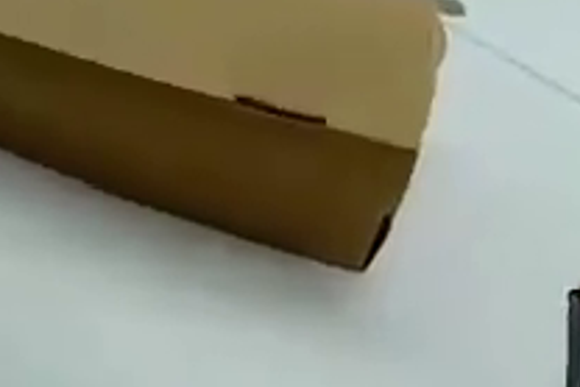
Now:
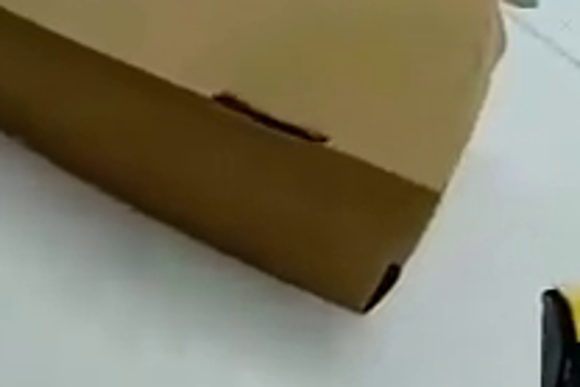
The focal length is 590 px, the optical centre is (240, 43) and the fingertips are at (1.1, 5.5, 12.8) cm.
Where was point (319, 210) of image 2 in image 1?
[322, 183]
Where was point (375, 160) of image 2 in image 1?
[364, 133]
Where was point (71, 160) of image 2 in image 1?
[91, 174]
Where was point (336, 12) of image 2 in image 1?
[311, 28]
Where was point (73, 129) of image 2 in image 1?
[97, 145]
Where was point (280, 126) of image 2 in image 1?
[288, 115]
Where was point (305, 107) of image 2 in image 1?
[303, 98]
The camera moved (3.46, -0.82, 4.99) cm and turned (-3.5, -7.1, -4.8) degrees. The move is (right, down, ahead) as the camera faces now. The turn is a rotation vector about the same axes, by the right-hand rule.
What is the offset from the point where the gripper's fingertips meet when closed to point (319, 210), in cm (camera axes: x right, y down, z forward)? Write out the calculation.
Match in image 1: (322, 183)
Lens distortion: small
Without the rotation = (322, 183) rotated by (3.5, 7.1, 4.8) degrees = (386, 158)
Parallax in x = 386 − 319 = 67 px
Pixels from centre = 386 − 240 = 146 px
Depth = (focal length × move right − pixels from centre × move ahead) / parallax = (590 × 3.46 − 146 × 4.99) / 67 = (2041.4 − 728.54) / 67 = 1312.86 / 67 = 19.6 cm
Right of the camera ≈ 2.7 cm
Down from the camera ≈ 5.8 cm
Offset = (right, down, depth) − fingertips = (2.7, 5.8, 19.6) − (1.1, 5.5, 12.8) = (1.6, 0.3, 6.8) cm
Between the fingers? no
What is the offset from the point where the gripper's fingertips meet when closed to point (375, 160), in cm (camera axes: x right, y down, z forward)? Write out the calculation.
Match in image 1: (364, 133)
Lens distortion: small
Without the rotation = (364, 133) rotated by (3.5, 7.1, 4.8) degrees = (435, 112)
Parallax in x = 435 − 375 = 60 px
Pixels from centre = 435 − 240 = 195 px
Depth = (focal length × move right − pixels from centre × move ahead) / parallax = (590 × 3.46 − 195 × 4.99) / 60 = (2041.4 − 973.05) / 60 = 1068.35 / 60 = 17.8 cm
Right of the camera ≈ 4.2 cm
Down from the camera ≈ 3.7 cm
Offset = (right, down, depth) − fingertips = (4.2, 3.7, 17.8) − (1.1, 5.5, 12.8) = (3.1, -1.8, 5.0) cm
Between the fingers? no
